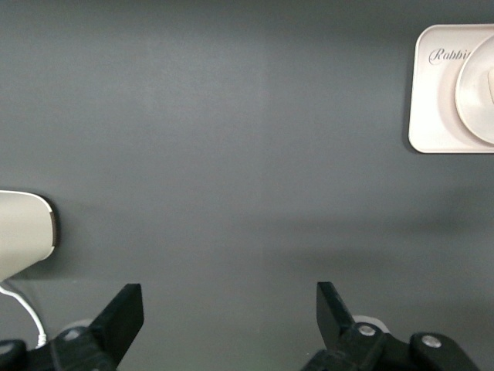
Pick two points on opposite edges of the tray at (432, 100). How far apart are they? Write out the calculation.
Physical size: about 22.4 cm
Edge pixels: (451, 25), (451, 152)
Size in pixels = 152 - 25 = 127 px
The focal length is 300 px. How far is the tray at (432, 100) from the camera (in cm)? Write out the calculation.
Distance from the camera = focal length * physical size / size in pixels = 300 * 22.4 / 127 = 52.9 cm
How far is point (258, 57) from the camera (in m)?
0.535
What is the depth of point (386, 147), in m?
0.558
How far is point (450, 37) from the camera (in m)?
0.526
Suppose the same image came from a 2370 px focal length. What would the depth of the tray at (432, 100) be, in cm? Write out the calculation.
Distance from the camera = focal length * physical size / size in pixels = 2370 * 22.4 / 127 = 418.0 cm
